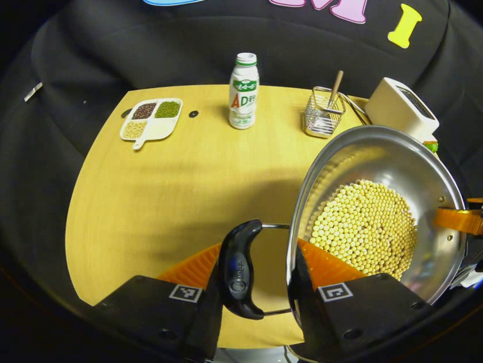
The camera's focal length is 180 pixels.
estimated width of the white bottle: 5.8 cm.
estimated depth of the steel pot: 20.0 cm.
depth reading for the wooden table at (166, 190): 32.3 cm.
